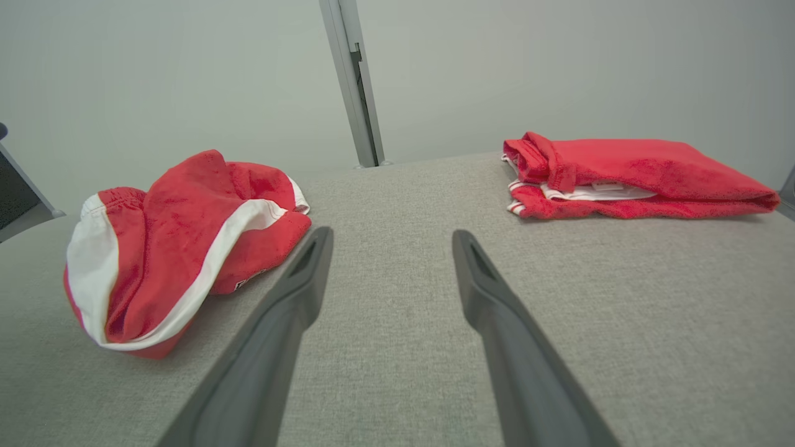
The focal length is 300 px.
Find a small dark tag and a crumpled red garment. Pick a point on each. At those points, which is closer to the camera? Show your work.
Small dark tag: pixel (243, 285), depth ≈ 25.6 cm
Crumpled red garment: pixel (187, 243), depth ≈ 22.1 cm
Compare the depths: 22.1 < 25.6
Answer: crumpled red garment
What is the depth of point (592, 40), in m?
0.57
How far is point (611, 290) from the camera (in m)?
0.20
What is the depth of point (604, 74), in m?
0.60
